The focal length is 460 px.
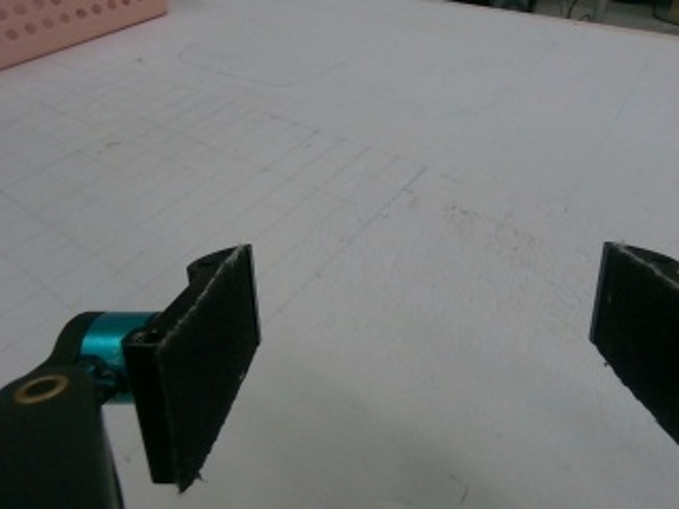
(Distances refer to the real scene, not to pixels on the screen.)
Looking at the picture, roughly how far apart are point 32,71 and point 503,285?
0.424 meters

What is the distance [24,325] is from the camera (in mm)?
194

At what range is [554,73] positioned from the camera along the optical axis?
0.320 m

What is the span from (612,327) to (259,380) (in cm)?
11.4

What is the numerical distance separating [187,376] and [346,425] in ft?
0.287

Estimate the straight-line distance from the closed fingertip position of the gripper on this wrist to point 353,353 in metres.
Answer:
0.063

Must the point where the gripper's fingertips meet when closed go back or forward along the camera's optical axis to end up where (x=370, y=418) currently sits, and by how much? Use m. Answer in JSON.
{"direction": "forward", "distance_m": 0.037}

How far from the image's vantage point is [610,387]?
5.79 inches

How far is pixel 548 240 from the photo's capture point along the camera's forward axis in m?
0.199

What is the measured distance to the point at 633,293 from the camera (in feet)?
0.275

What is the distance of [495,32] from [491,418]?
0.353 metres

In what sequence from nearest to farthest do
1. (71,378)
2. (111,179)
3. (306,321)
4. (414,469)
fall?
(71,378), (414,469), (306,321), (111,179)

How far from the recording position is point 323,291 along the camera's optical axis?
0.622ft

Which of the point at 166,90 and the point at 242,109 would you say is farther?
the point at 166,90

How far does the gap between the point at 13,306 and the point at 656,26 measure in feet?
8.189

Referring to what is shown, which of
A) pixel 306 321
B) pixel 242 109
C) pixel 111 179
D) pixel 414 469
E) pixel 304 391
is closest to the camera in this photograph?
pixel 414 469

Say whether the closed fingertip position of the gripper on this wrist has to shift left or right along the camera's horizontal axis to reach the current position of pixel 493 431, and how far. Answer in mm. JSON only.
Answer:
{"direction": "right", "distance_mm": 31}

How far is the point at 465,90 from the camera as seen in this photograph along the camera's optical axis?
31.0 cm

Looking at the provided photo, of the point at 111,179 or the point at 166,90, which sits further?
the point at 166,90

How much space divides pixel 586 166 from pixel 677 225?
5.6cm

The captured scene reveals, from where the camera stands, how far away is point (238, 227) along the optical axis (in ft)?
0.737

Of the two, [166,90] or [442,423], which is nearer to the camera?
[442,423]

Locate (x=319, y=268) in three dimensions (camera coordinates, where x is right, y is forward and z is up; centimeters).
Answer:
(-0.8, 20.0, -0.6)

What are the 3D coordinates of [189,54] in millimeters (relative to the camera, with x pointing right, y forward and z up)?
(-128, 407, 173)

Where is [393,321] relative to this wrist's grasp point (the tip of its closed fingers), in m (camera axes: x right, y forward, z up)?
(0.003, 0.064, -0.017)

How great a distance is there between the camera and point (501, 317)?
172mm

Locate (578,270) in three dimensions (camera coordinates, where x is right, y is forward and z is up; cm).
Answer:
(10.0, 18.4, -0.7)
